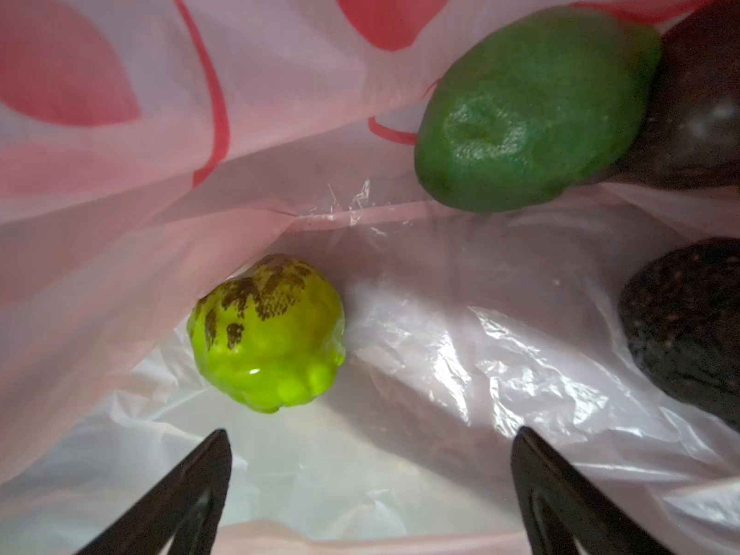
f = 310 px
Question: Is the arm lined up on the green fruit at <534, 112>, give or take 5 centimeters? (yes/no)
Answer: No.

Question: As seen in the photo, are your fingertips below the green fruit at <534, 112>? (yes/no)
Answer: Yes.

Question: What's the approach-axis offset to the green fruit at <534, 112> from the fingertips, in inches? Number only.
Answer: 2.2

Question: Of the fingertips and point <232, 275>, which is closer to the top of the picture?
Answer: Point <232, 275>.

